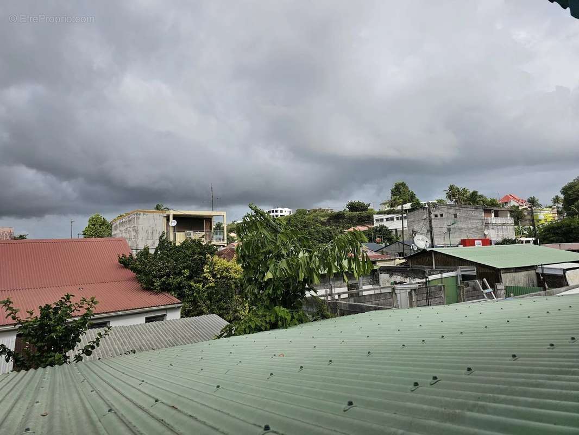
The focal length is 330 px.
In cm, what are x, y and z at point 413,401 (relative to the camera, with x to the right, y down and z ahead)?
(67, 99, 176)

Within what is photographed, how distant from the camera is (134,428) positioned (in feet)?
6.17

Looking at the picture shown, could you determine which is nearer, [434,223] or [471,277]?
[471,277]

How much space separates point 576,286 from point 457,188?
225 feet

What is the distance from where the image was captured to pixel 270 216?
910 cm

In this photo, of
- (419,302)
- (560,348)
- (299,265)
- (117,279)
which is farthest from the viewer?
(117,279)

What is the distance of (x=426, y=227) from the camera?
45062 millimetres

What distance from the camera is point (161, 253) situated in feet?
55.4

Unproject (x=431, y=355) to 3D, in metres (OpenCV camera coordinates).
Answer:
(1.27, 1.24, 2.91)

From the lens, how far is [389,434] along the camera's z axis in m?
1.36

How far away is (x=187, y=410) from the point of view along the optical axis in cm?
211

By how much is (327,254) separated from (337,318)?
183cm

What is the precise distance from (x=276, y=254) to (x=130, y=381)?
4995 mm

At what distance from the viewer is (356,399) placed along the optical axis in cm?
190

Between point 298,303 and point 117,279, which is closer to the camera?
point 298,303

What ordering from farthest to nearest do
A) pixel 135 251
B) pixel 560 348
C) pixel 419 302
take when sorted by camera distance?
pixel 135 251, pixel 419 302, pixel 560 348

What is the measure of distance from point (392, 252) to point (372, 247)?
352 cm

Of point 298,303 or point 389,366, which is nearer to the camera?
point 389,366

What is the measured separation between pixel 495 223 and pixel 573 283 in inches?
1057

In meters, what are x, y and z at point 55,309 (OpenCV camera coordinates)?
(-5.06, 1.99, 7.02)

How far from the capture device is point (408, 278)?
2069 cm

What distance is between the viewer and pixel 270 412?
1.84 metres

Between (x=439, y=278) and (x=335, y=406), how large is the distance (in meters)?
15.2
